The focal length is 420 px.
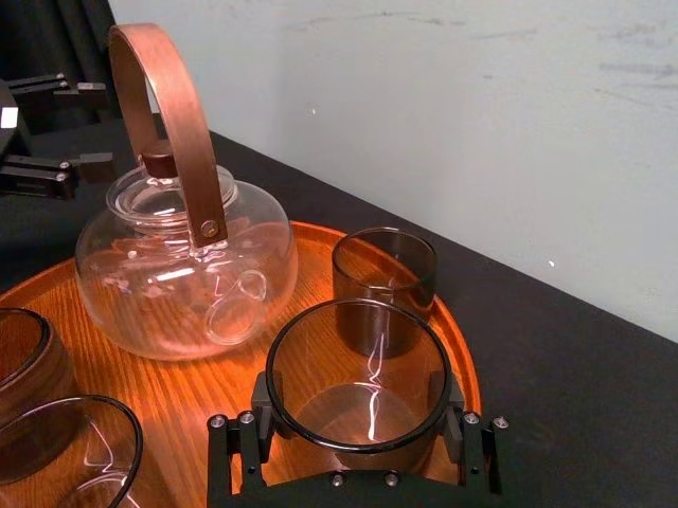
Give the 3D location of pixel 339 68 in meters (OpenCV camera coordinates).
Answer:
(-0.002, -0.199, 0.428)

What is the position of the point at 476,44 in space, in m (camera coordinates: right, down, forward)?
(0.103, -0.166, 0.318)

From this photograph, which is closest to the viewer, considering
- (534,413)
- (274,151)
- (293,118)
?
(534,413)

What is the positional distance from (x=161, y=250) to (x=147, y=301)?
0.03 m

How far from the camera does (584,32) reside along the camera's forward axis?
26.5 cm

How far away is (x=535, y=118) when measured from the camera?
1.005 ft

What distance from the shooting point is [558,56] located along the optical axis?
0.28 meters

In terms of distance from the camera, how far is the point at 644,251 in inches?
11.35

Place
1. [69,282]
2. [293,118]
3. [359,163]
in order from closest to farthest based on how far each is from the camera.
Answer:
[69,282] → [359,163] → [293,118]

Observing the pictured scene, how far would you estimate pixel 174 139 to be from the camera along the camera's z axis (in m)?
0.20

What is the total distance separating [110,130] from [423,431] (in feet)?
2.38

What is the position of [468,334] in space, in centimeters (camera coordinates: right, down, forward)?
(8.9, 5.2, 29.3)

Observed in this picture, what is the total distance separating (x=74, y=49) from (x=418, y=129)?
0.79 m

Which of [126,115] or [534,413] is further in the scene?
[126,115]

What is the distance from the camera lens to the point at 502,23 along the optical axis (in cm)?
29.8

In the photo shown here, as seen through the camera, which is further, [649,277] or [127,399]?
[649,277]

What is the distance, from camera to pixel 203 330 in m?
0.24

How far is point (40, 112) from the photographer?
30.7 cm

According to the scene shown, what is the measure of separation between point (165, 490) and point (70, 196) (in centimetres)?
18.6

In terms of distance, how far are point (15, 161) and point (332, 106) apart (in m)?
0.30

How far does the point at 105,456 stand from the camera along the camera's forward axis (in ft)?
0.69

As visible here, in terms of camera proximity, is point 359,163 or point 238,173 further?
point 238,173

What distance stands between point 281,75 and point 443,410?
455 mm
